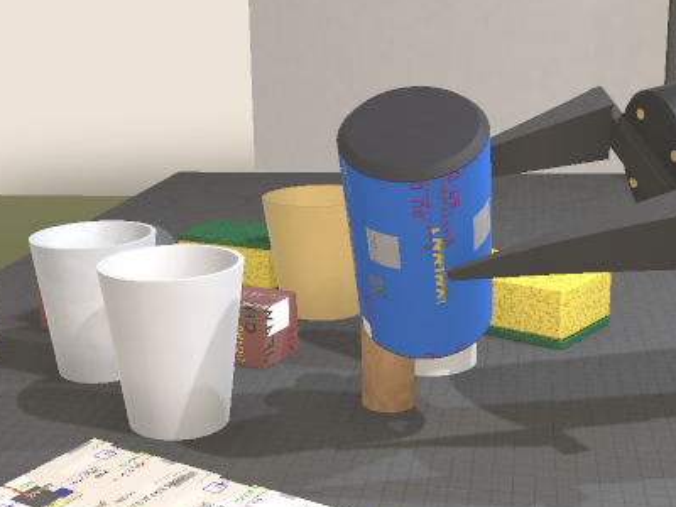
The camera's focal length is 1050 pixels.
[request] does the surface at x=661, y=254 sit closer to the lens than the cup @ x=81, y=291 does
[reply] yes
[request] Find the distance between the surface at x=147, y=207 and the camera.
[reply] About 116.5 cm from the camera.
[request] Measure the straight-line distance from the cup @ x=81, y=291 to the surface at x=70, y=276.
[reply] Around 1.2 cm, point to point.
[request] Roughly how far is the surface at x=147, y=207 from the surface at x=661, y=254 in the actual scene?
[reply] Around 76.8 cm, point to point.
